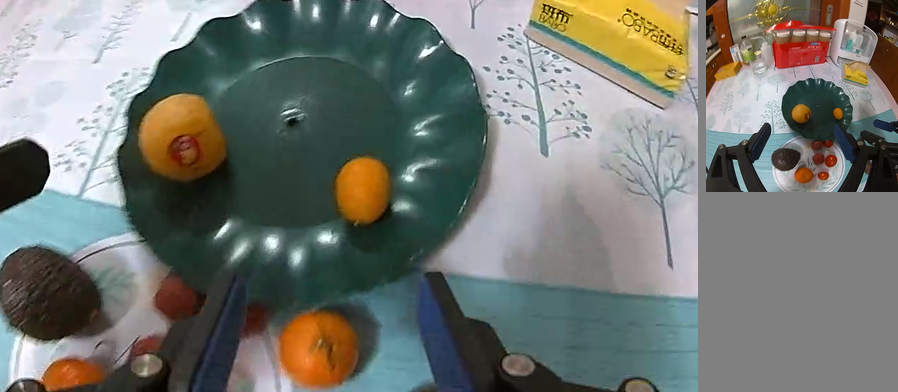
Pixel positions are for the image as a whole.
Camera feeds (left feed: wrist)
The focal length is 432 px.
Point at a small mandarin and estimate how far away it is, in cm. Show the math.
Position in the image: (362, 190)
Endpoints: (363, 157), (363, 224)
Apparent size = 224 − 157 = 67 px
Physical size ≈ 3.8 cm
Distance = focal length × physical size / apparent size = 432 × 3.8 / 67 = 24.5 cm
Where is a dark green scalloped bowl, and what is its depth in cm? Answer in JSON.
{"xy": [399, 52], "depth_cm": 30.2}
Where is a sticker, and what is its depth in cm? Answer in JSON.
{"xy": [185, 152], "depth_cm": 24.4}
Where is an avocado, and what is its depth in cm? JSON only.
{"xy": [46, 302], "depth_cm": 19.7}
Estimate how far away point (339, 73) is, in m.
0.31
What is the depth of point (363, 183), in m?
0.23
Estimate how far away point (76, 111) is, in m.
0.33
